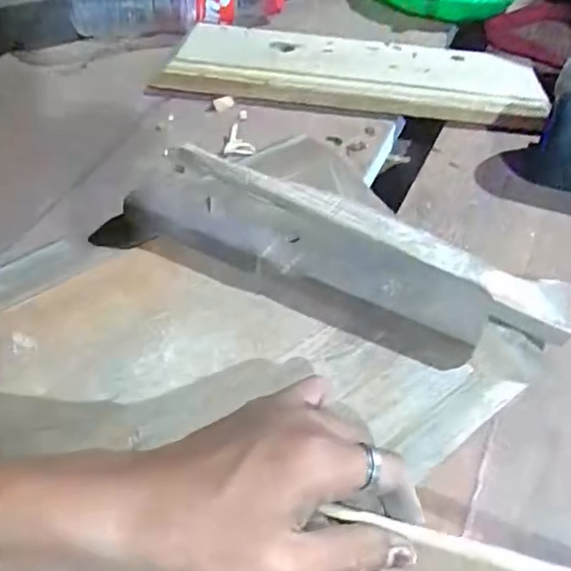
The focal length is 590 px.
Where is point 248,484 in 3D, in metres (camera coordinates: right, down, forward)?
(-0.015, 0.082, 0.243)

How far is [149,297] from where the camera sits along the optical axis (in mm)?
386

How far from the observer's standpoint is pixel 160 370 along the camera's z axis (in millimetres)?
349

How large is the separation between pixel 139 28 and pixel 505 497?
0.567 metres

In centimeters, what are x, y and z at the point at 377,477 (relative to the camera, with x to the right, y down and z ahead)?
(4.1, 8.6, 26.1)

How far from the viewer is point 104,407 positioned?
13.16 inches

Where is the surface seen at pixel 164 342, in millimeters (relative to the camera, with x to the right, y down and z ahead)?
(-73, 34, 363)

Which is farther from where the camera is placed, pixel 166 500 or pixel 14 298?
pixel 14 298

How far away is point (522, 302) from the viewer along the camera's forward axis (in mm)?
378

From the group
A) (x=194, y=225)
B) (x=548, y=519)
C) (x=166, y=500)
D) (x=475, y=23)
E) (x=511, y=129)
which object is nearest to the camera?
(x=166, y=500)

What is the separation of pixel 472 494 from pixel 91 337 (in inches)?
9.50

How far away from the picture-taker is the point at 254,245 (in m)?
0.382

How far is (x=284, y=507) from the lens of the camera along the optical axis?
0.798 ft

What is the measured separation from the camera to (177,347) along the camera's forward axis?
14.18 inches

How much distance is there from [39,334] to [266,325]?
0.138m

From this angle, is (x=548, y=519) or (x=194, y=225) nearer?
(x=548, y=519)

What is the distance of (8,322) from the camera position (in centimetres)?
37.1

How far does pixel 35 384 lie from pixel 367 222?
23.0cm

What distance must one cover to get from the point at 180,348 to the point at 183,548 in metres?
0.138

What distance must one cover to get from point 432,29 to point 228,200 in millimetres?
444

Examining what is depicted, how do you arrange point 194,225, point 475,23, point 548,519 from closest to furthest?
point 548,519 → point 194,225 → point 475,23

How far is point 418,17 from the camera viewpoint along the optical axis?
0.699 metres

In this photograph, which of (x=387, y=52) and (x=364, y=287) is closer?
(x=364, y=287)
